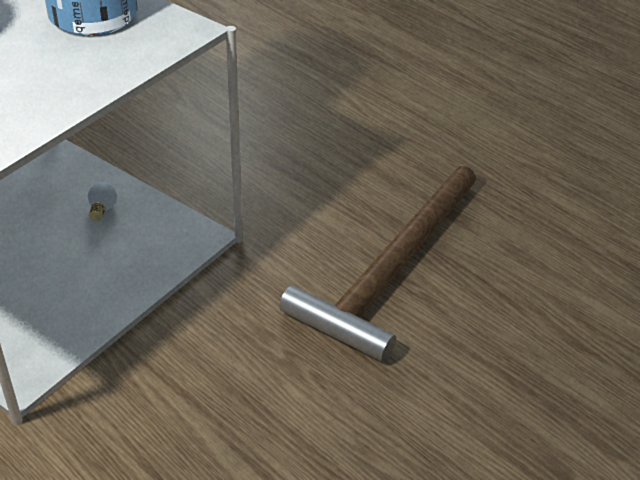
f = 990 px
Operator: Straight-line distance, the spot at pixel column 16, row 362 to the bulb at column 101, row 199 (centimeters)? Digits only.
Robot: 20
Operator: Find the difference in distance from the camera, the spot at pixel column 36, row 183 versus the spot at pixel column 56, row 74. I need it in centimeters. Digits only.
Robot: 27
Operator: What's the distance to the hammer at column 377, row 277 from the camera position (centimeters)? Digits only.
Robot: 94
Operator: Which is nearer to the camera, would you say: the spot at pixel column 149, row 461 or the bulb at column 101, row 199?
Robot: spot at pixel column 149, row 461
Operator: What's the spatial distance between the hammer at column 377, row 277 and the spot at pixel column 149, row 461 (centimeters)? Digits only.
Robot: 27
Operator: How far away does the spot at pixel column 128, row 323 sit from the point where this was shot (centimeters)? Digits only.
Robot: 91
